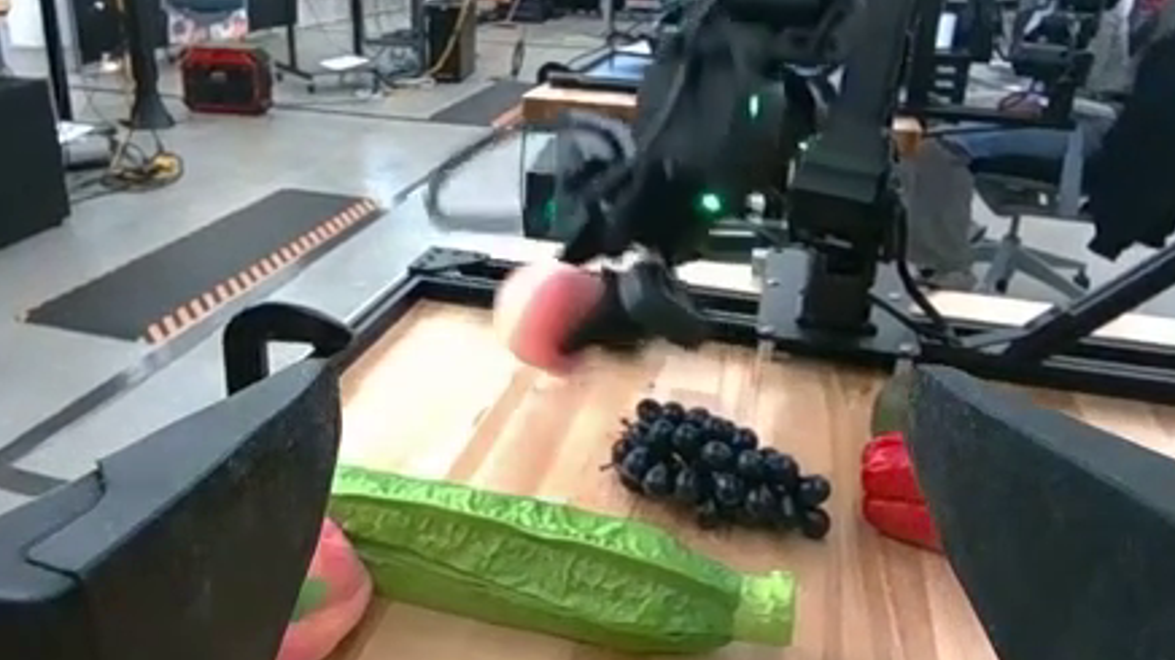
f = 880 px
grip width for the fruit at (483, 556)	2.3 inches
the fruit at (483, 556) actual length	8.6 inches
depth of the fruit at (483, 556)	16.4 inches
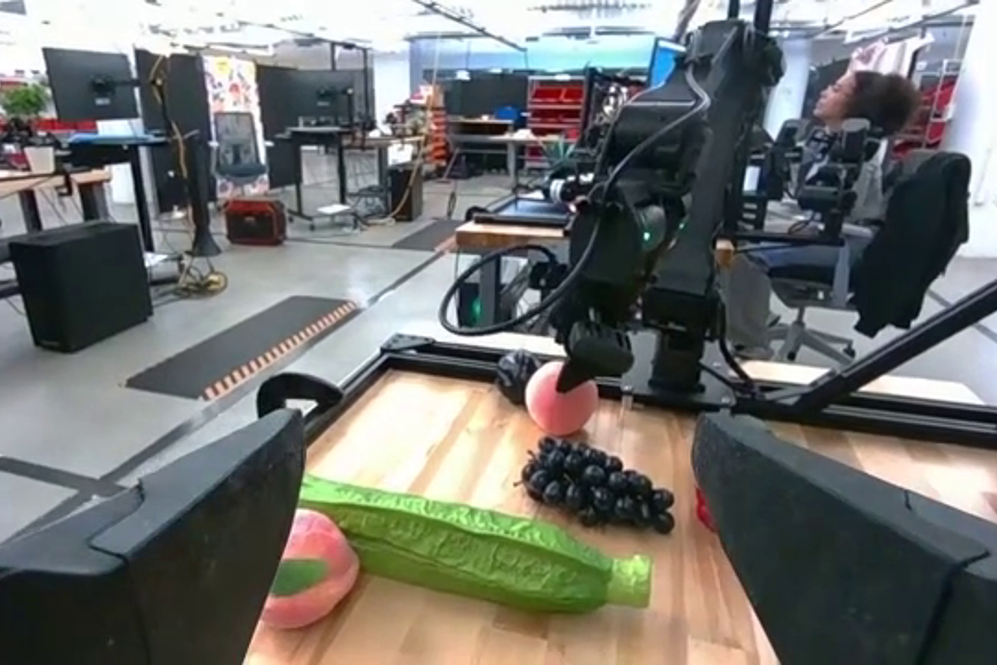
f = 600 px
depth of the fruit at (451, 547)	16.6 inches
